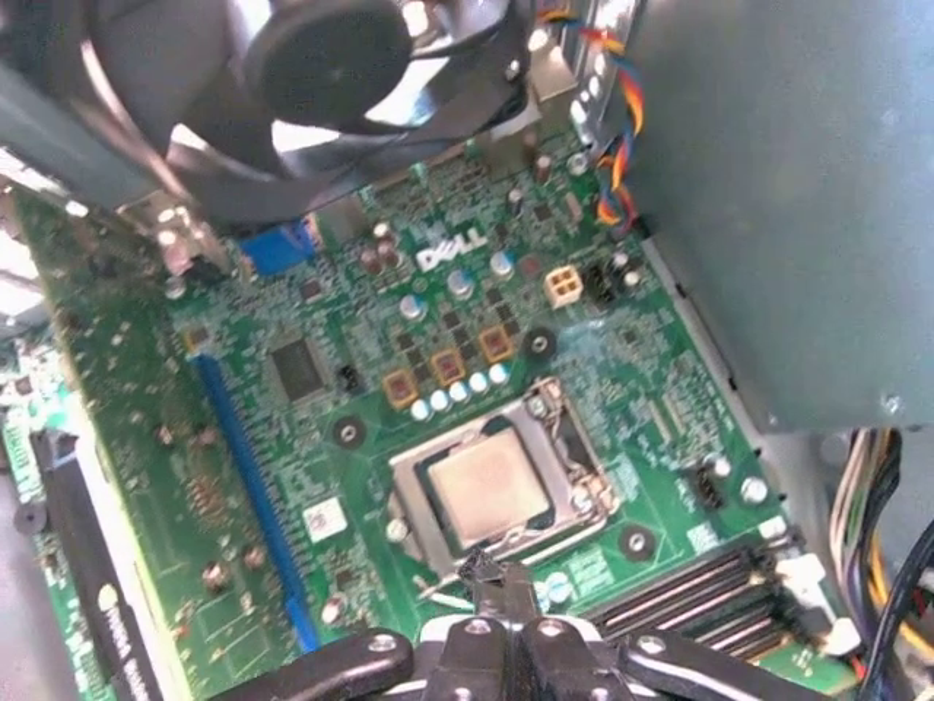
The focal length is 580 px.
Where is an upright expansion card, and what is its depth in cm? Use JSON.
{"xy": [88, 484], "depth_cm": 13.7}
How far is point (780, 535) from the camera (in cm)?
18.7
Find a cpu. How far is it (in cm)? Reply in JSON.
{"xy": [489, 487], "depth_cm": 19.7}
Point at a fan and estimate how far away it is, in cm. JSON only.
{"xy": [337, 60], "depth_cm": 11.9}
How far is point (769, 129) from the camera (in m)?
0.134
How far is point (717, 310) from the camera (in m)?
0.201
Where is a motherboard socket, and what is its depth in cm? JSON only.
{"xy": [572, 440], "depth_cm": 20.2}
